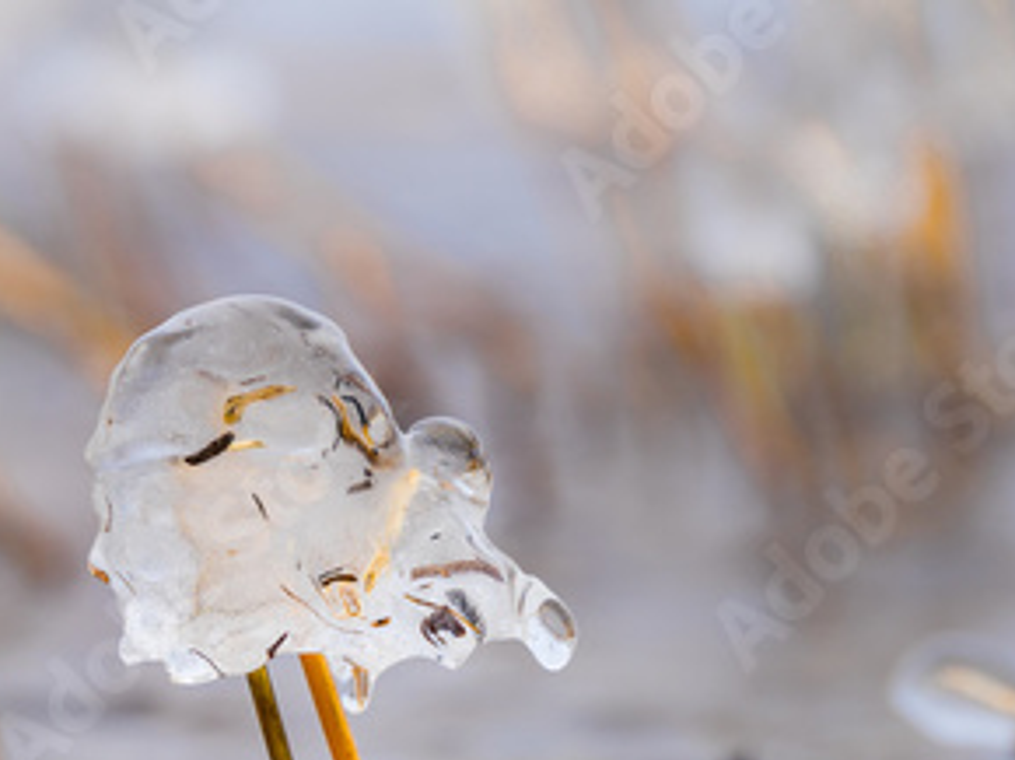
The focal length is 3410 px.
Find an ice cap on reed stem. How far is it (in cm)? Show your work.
Position in the image: (295, 509)
Endpoints: (106, 404), (568, 660)
Apparent size = √((568 - 106)² + (660 - 404)²) = 528 px
Actual size ≈ 8.7 cm
Distance from the camera = focal length × actual size / apparent size = 3410 × 8.7 / 528 = 56.2 cm
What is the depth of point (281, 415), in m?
0.555
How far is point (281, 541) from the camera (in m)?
0.562
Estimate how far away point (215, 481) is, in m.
0.558
